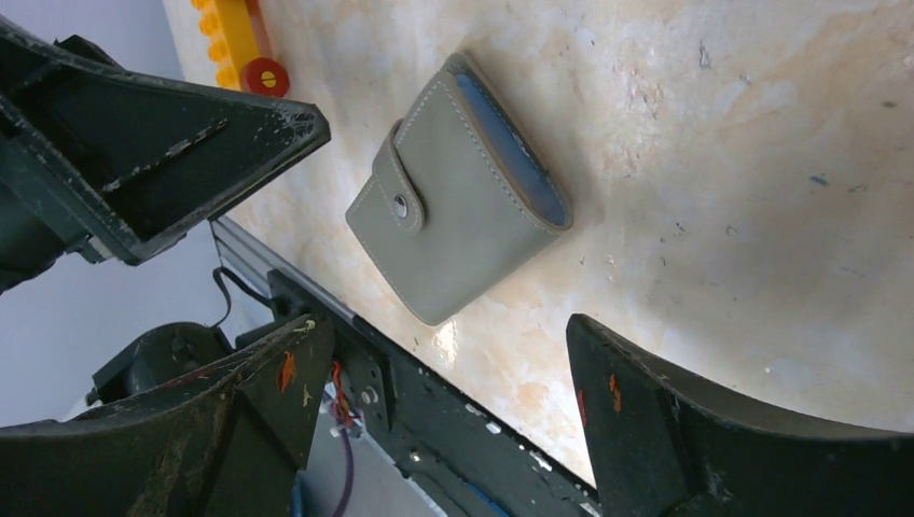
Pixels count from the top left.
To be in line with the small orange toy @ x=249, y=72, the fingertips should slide 12.4 centimetres to the left.
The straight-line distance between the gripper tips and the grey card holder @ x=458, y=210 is 4.8 centimetres.
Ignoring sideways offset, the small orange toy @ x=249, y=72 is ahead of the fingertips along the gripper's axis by 19.3 centimetres.
